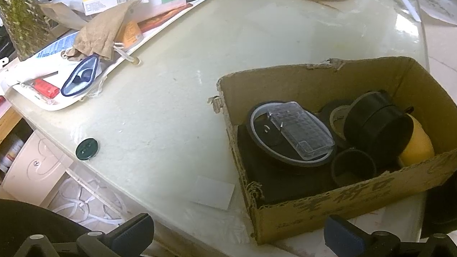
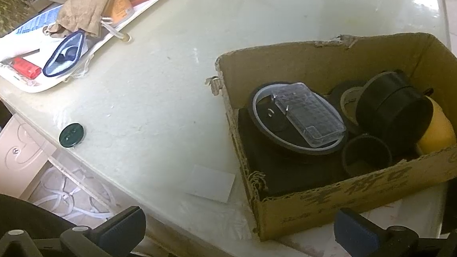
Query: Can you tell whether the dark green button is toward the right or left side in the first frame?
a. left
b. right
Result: a
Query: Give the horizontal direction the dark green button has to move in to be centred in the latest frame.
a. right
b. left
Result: a
